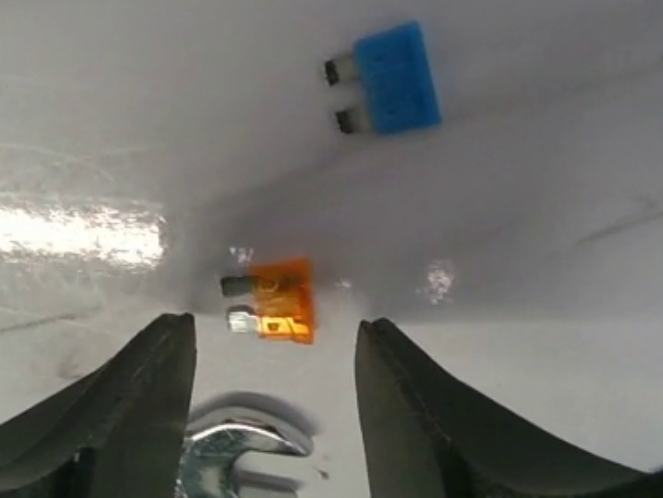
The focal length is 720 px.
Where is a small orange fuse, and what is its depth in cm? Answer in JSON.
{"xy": [279, 314], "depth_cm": 15.4}
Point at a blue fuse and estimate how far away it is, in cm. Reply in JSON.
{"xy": [388, 59], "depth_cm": 12.9}
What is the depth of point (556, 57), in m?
0.130
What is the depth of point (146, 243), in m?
0.150
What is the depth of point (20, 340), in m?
0.163
